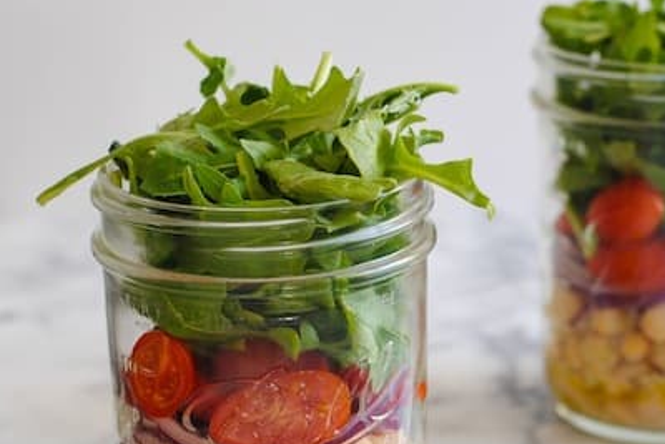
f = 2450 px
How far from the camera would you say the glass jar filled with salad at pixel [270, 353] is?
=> Close to 61.1 centimeters.
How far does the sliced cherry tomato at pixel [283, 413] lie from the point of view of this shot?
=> That's 61.4 centimeters.
